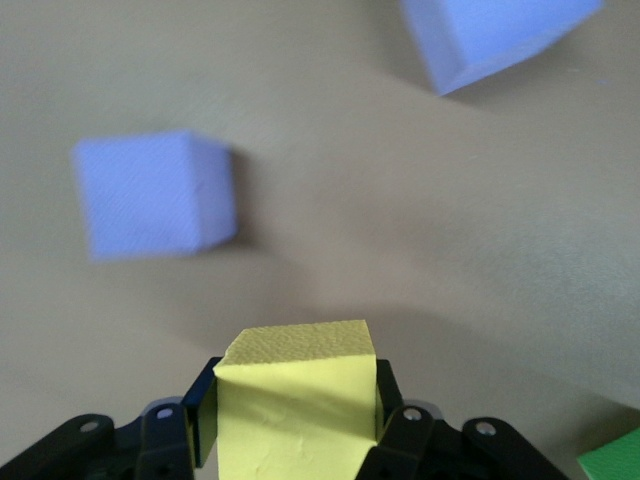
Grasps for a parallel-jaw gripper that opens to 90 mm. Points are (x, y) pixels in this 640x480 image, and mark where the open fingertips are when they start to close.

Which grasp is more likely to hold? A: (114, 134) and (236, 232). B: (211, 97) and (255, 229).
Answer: A

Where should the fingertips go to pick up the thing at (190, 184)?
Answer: [[155, 125], [165, 264]]

